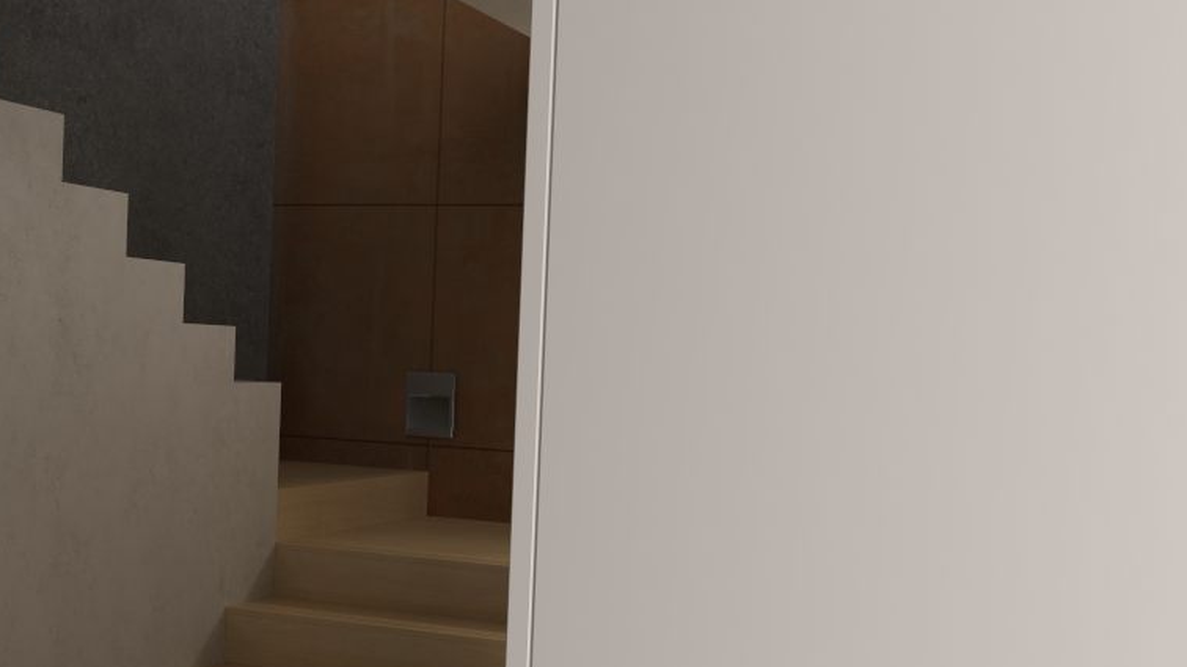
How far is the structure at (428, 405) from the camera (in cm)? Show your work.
Edges: (430, 371), (430, 437)
Actual size ≈ 26.6 cm
Size in the image = 437 − 371 = 66 px
Focal length ≈ 1390 px
Distance from the camera = focal length × actual size ÷ size in the image = 1390 × 26.6 ÷ 66 = 560.2 cm
